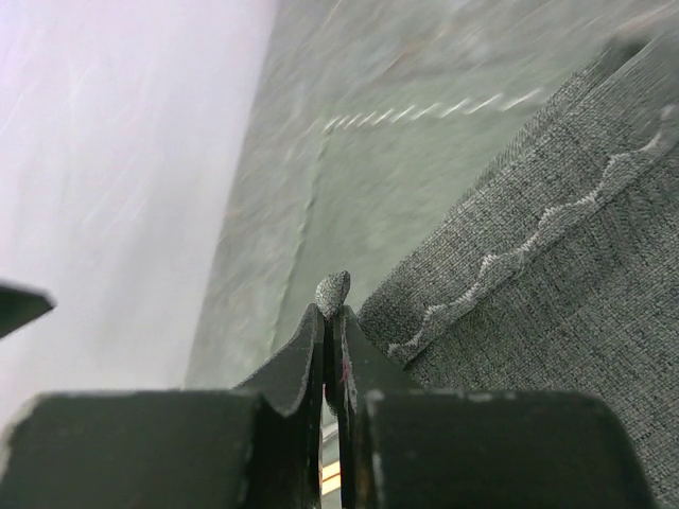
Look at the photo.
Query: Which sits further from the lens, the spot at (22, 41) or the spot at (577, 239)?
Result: My answer is the spot at (22, 41).
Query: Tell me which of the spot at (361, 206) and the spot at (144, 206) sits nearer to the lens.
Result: the spot at (361, 206)
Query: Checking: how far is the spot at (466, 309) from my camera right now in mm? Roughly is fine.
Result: Roughly 149 millimetres.
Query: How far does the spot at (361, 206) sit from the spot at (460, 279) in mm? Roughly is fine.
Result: I'd say 161 millimetres.
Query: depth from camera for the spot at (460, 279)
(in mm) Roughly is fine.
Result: 149 millimetres or so.
